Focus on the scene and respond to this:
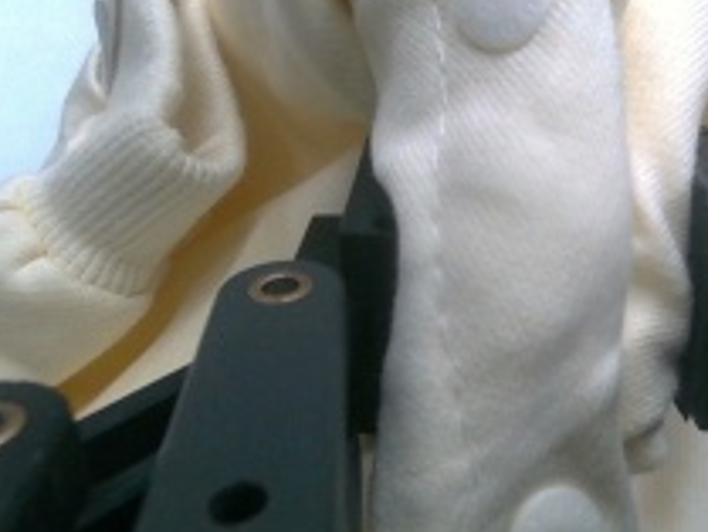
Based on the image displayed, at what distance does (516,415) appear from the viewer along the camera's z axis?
3.05 inches

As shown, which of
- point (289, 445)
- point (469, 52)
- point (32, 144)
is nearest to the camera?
point (289, 445)

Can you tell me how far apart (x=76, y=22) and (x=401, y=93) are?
31.6 cm

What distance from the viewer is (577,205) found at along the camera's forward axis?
0.08 metres

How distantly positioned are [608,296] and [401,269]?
0.02 meters

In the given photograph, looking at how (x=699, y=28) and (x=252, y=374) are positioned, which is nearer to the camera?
(x=252, y=374)

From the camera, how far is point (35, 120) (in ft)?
1.04

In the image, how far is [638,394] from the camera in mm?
85

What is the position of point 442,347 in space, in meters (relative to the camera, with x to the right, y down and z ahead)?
(0.010, 0.009, 0.079)

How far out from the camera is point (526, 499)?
3.09 inches

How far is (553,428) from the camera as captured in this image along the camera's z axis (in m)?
0.08

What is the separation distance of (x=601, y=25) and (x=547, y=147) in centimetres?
1.6

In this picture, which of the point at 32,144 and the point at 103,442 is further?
the point at 32,144

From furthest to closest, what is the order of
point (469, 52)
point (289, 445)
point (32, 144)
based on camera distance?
point (32, 144) → point (469, 52) → point (289, 445)

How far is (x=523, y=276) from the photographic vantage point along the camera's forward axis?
77 mm

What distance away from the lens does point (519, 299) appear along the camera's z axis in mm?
77

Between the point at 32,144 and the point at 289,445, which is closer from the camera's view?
the point at 289,445

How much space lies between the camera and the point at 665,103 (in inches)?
3.46

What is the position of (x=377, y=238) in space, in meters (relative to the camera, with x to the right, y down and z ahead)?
(0.003, -0.003, 0.081)

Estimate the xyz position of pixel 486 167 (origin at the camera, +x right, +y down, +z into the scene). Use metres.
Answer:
(0.015, -0.011, 0.079)

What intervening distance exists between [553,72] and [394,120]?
0.063 feet

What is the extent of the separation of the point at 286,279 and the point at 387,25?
0.03 metres
